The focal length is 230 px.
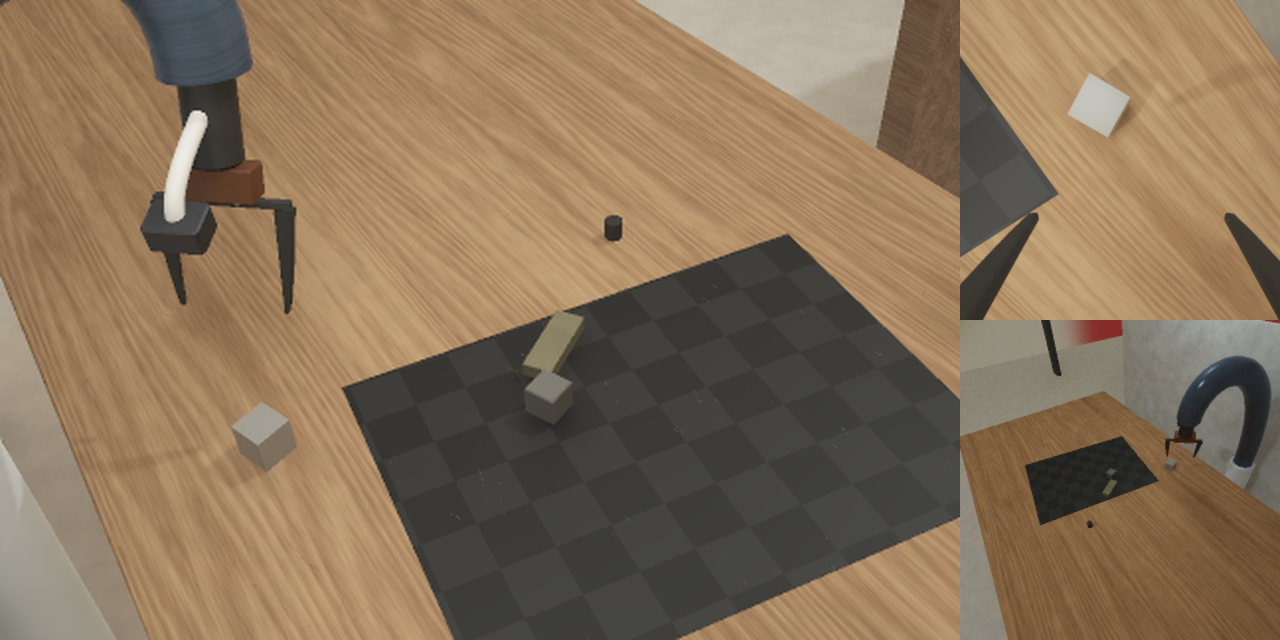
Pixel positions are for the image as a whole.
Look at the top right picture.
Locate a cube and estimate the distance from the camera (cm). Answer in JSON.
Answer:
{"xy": [1099, 105], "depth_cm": 17.0}

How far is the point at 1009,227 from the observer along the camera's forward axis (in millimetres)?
221

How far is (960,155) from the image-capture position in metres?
0.213

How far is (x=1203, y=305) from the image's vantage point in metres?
0.224

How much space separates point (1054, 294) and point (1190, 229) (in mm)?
145

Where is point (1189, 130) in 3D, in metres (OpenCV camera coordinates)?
(0.062, -0.026, 0.202)

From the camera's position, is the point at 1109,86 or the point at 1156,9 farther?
the point at 1156,9

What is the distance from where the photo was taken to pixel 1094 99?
170 mm

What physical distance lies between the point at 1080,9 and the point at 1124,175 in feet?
0.463

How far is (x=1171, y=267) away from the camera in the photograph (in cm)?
22.0

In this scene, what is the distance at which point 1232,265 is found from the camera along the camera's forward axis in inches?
8.57

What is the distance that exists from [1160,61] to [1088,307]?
238 millimetres

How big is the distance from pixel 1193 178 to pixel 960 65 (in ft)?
0.718

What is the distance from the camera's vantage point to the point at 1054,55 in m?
0.199

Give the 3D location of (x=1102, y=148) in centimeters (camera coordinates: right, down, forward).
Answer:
(-1.4, -1.0, 20.7)

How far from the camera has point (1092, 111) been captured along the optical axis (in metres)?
0.171
